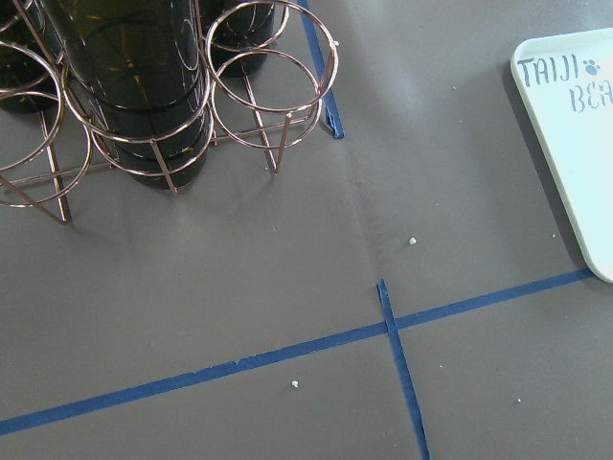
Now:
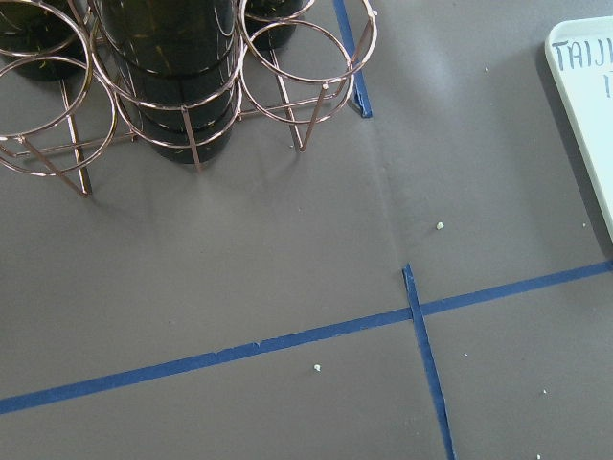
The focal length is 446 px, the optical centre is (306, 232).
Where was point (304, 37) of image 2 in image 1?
[274, 65]
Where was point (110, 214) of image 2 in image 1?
[89, 240]
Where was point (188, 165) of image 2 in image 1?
[165, 190]
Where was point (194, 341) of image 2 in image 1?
[174, 362]
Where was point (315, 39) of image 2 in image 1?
[285, 66]
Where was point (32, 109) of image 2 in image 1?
[12, 140]
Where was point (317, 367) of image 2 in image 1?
[295, 383]
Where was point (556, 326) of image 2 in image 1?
[528, 335]
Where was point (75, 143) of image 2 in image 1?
[53, 172]
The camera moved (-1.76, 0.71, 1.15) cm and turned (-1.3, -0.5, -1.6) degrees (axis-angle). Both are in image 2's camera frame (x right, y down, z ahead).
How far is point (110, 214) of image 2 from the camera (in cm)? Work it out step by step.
Same point in image 1: (89, 240)
Lens distortion: small
Without the rotation = (89, 240) rotated by (1.3, 0.5, 1.6) degrees = (94, 224)
Disparity in x = 94 − 110 = -16 px
Pixels from centre = 94 − 306 = -212 px
Depth = (focal length × move right − pixels from centre × move ahead) / disparity = (446 × (-1.76) − (-212) × 1.15) / (-16) = (-784.96 − (-243.8)) / (-16) = -541.16 / (-16) = 33.8 cm
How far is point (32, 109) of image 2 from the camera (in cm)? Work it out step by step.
Same point in image 1: (12, 140)
Lens distortion: small
Without the rotation = (12, 140) rotated by (1.3, 0.5, 1.6) degrees = (19, 122)
Disparity in x = 19 − 32 = -13 px
Pixels from centre = 19 − 306 = -287 px
Depth = (focal length × move right − pixels from centre × move ahead) / disparity = (446 × (-1.76) − (-287) × 1.15) / (-13) = (-784.96 − (-330.05)) / (-13) = -454.91 / (-13) = 35.0 cm
